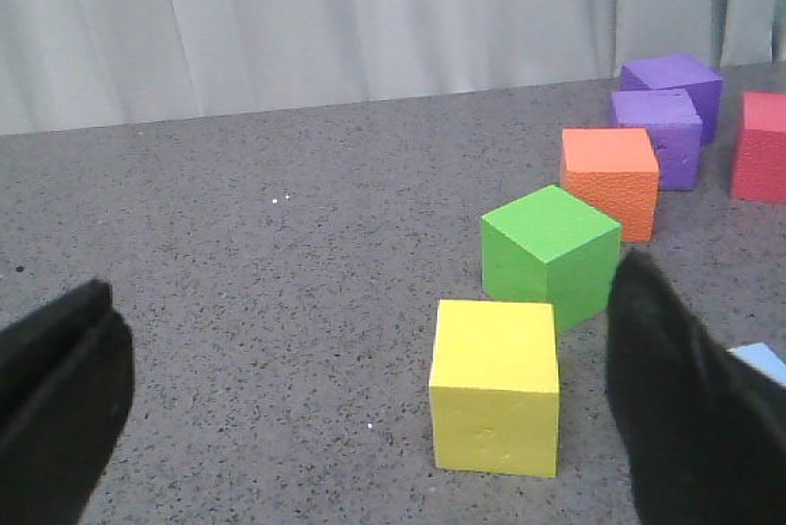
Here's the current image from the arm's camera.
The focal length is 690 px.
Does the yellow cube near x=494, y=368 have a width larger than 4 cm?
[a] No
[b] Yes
[b]
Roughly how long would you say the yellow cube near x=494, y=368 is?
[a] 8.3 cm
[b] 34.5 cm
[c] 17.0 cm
[a]
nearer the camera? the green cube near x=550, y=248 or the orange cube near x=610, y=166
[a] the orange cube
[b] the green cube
[b]
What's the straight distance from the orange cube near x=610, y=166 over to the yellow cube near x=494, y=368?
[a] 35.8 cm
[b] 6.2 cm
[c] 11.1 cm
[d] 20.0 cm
[d]
